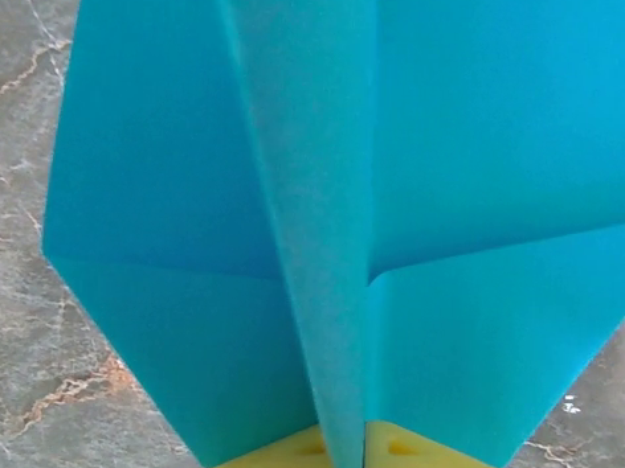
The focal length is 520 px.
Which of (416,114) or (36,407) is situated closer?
(416,114)

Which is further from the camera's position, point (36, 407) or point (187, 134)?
point (36, 407)

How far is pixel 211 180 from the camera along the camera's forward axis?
0.062 metres

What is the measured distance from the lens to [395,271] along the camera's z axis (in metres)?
0.065

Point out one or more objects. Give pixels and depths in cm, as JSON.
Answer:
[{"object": "paper plane", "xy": [461, 136], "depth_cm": 6.2}]

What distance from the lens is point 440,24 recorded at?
60 millimetres

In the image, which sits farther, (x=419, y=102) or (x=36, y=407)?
(x=36, y=407)

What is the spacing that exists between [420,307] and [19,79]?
73mm

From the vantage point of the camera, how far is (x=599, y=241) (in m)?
0.065

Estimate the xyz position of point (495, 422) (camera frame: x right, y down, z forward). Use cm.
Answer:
(3.0, 3.1, 8.0)

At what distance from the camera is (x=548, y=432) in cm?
9.6

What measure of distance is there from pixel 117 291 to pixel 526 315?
0.054 m

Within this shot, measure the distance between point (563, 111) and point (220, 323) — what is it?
50mm

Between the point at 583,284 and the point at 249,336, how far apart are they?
4.6 centimetres

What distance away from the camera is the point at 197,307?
0.065m

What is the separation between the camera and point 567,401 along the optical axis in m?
0.094

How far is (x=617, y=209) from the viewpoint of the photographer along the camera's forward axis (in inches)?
2.53

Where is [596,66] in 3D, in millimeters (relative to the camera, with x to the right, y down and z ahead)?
(35, -21, 62)
